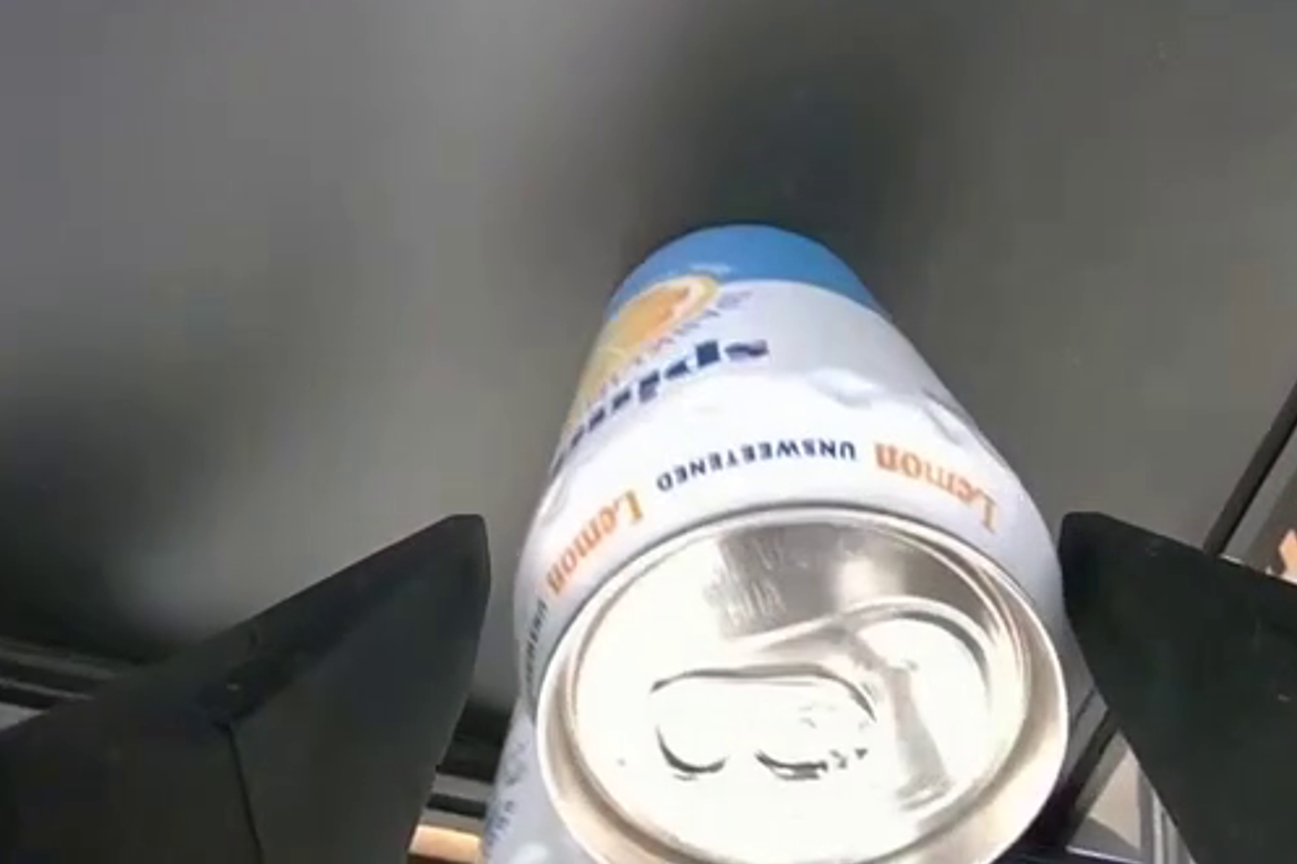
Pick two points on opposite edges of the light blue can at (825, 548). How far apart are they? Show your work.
True size ≈ 6.0 cm
Endpoints: (525, 548), (1055, 548)
Size in the image = 1055 - 525 = 530 px
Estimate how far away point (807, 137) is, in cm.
18.1
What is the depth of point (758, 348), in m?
0.107
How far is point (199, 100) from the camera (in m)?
0.177
